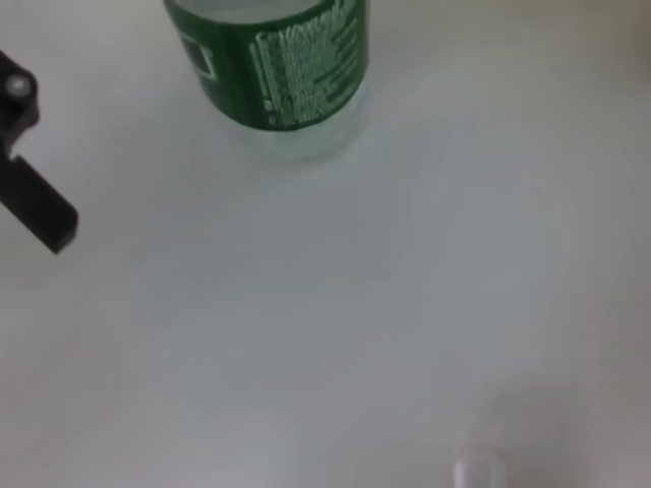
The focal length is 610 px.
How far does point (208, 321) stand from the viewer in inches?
8.30

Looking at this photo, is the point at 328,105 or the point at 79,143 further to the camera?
the point at 79,143

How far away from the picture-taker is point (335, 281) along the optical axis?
0.21 metres

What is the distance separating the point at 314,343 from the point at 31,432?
9.7 cm

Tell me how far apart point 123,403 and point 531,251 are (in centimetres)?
14.6

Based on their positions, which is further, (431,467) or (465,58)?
(465,58)

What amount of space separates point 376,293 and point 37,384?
0.12m

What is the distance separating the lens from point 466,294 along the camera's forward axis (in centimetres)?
20.9

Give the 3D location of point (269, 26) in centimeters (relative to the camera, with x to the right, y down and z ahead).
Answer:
(-1.6, -5.5, 15.4)

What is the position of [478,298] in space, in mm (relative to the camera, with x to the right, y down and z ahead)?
(49, 18, 209)

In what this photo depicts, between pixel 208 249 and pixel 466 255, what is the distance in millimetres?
91

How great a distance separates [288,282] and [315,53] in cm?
8.0

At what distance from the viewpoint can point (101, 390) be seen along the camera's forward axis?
20.6 centimetres

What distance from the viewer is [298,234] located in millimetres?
219

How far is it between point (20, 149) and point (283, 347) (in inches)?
4.99

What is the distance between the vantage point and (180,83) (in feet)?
0.79

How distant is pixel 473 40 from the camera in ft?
0.79

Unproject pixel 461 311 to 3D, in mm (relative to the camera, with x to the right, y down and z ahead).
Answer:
(43, 22, 207)

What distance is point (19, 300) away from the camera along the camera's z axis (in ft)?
0.71

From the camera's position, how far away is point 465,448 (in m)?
0.19

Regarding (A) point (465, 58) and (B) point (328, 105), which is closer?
(B) point (328, 105)
